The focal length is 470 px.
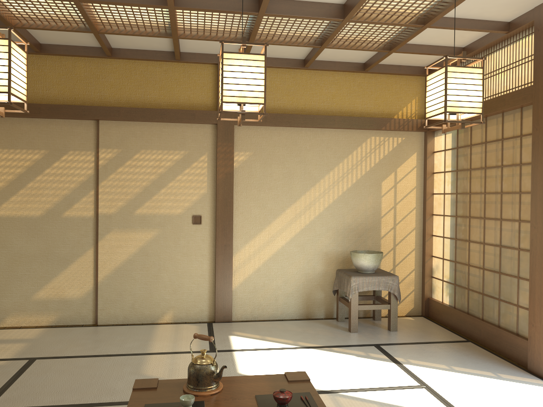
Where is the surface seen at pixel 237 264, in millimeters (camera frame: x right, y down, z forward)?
(-390, 698, 5363)

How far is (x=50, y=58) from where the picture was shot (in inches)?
197

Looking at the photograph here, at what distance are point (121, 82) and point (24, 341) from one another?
2809mm

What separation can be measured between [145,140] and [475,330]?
157 inches

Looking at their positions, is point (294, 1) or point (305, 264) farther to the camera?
point (305, 264)

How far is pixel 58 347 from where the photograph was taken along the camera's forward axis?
14.1ft

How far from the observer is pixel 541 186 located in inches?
148

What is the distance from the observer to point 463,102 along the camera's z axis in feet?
8.11

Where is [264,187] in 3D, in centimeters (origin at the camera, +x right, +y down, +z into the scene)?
(-8, -18, 540)

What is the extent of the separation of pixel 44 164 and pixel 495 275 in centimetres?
473

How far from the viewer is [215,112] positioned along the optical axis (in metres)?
5.23

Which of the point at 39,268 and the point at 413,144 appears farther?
the point at 413,144

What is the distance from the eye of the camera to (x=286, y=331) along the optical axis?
4.93 m

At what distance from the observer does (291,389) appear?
8.54ft

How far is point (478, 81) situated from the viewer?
8.15 feet

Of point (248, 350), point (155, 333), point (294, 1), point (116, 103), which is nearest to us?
point (294, 1)

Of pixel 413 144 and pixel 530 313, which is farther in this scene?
pixel 413 144

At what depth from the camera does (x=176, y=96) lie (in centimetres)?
523

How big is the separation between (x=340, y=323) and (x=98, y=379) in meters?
2.68

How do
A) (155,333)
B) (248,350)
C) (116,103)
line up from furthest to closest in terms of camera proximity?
(116,103), (155,333), (248,350)

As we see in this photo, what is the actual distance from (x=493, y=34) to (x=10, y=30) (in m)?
4.05

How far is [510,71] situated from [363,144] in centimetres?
177

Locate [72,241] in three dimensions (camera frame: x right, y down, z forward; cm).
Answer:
(-216, 41, 510)
